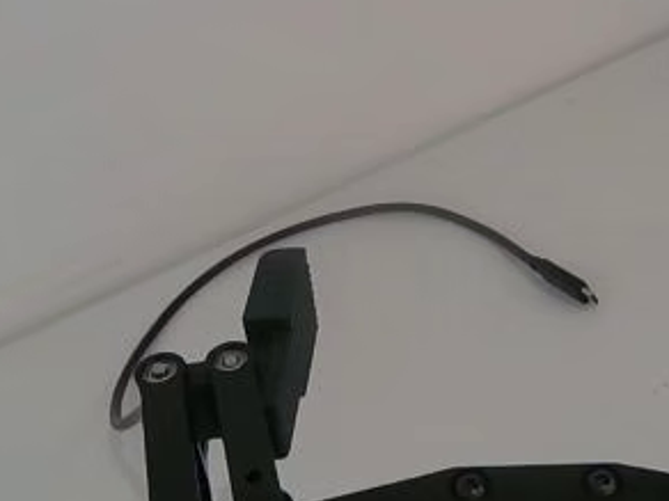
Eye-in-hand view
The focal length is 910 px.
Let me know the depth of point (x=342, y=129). From the lens, point (x=342, y=129) is about 51.1 centimetres away.
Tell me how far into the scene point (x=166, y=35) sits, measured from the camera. In this image, the depth of point (x=166, y=35) is roughly 44.7 centimetres.
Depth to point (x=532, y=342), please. The depth of point (x=532, y=342) is 37.9 centimetres.
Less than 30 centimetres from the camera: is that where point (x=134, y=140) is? No
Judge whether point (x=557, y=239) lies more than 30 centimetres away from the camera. Yes
